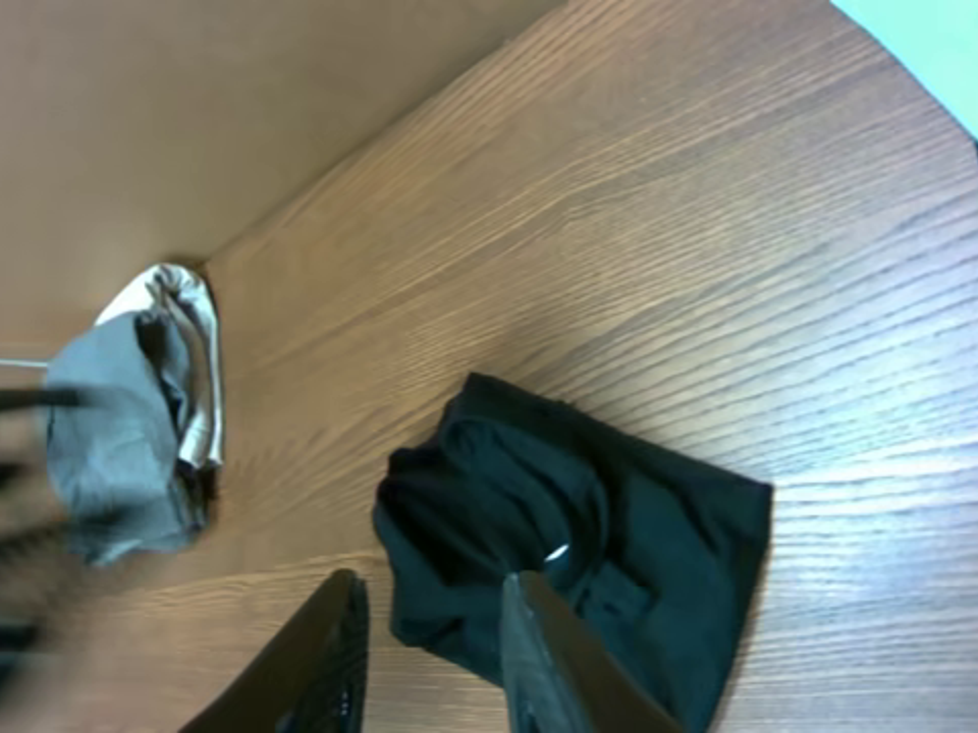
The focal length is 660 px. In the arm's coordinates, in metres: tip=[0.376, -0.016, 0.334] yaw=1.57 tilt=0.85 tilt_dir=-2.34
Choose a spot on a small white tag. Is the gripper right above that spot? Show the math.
Small white tag: pixel (561, 550)
Spot straight below the gripper: (833, 492)
Gap right in the image ≈ -0.149 m
Gap up in the image ≈ -0.042 m
Image right, in the arm's axes = (cos(yaw), sin(yaw)) = (cos(1.57), sin(1.57)) = (0.001, 1.000)
Image up, in the arm's axes = (-sin(yaw), cos(yaw)) = (-1.000, 0.001)
Move = gap right × image right + gap up × image up = -0.149 × (0.001, 1.000) + (-0.042) × (-1.000, 0.001) = (0.042, -0.149) m
Target = tip + move = (0.376, -0.016) + (0.042, -0.149) = (0.418, -0.165) m
Length of the move = √(0.042² + (-0.149)²) = 0.155 m
Lined up (within 0.02 m)? 0.155 ≥ 0.02, so no
